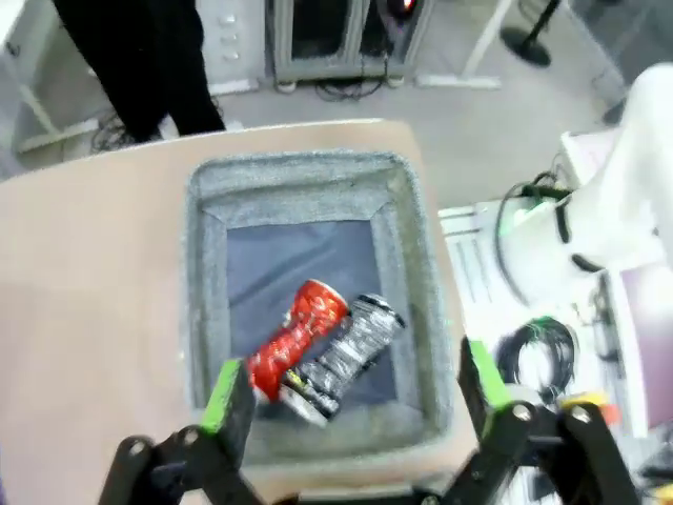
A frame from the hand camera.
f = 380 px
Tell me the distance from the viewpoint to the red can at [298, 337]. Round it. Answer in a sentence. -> Measured from the camera, the red can at [298, 337] is 0.32 meters away.
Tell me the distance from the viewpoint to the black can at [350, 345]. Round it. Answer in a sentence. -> Measured from the camera, the black can at [350, 345] is 0.34 meters away.
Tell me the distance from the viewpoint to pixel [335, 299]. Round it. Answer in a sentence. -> Measured from the camera, pixel [335, 299] is 0.34 meters away.
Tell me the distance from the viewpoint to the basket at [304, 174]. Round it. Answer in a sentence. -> Measured from the camera, the basket at [304, 174] is 0.37 meters away.
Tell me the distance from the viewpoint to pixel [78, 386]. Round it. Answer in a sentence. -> Measured from the camera, pixel [78, 386] is 0.33 meters away.
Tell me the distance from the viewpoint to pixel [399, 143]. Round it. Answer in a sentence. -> Measured from the camera, pixel [399, 143] is 0.47 meters away.
